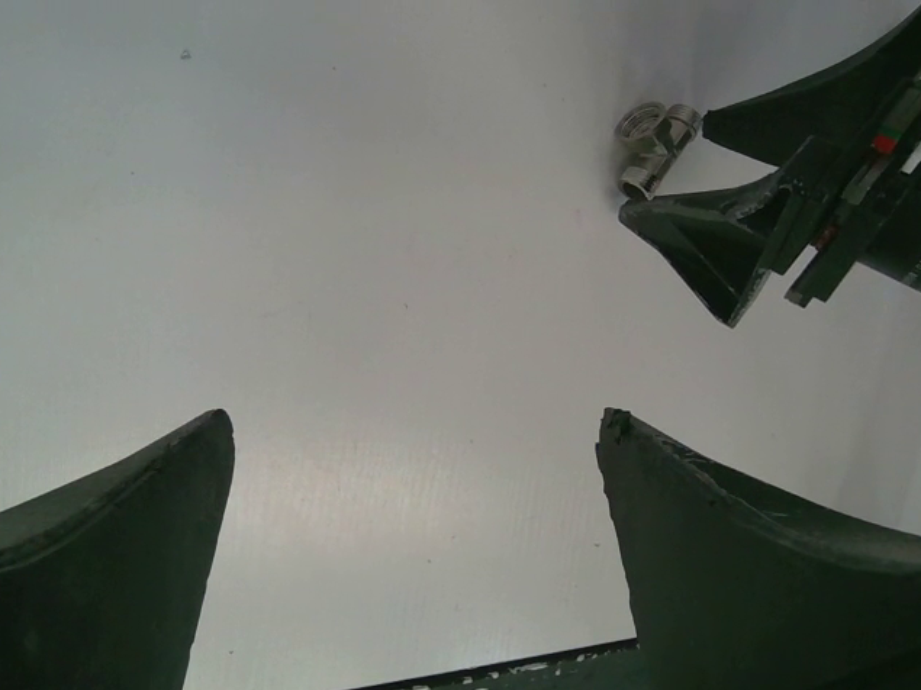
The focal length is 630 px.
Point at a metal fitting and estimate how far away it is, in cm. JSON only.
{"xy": [656, 131], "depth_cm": 31.8}
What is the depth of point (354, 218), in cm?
27.4
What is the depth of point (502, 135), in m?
0.296
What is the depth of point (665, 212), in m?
0.291
